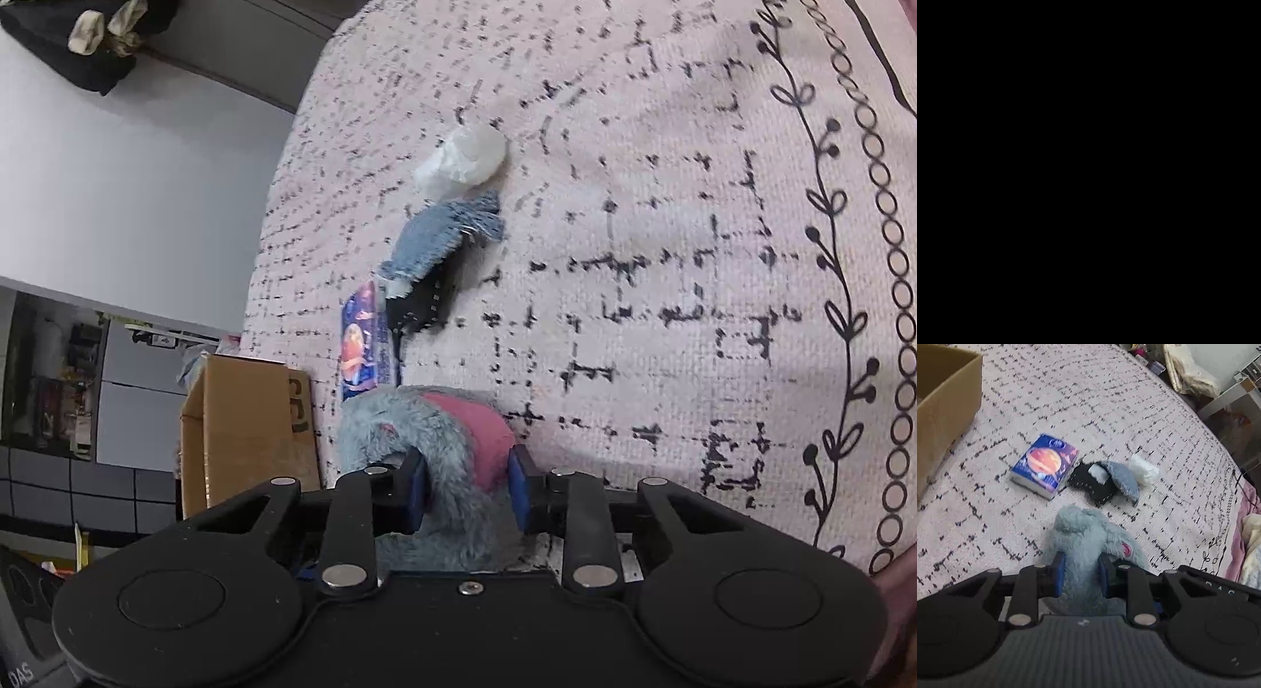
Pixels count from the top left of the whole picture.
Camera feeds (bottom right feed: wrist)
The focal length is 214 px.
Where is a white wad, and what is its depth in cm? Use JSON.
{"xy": [1144, 469], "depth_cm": 27.1}
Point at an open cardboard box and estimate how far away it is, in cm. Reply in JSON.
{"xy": [921, 430], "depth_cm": 12.7}
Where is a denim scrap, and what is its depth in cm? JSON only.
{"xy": [1123, 477], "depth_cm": 24.5}
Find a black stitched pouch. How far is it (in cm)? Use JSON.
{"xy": [1094, 484], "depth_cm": 24.3}
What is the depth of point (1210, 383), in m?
0.611
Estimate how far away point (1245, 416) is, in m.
0.698
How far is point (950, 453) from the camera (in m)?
0.210
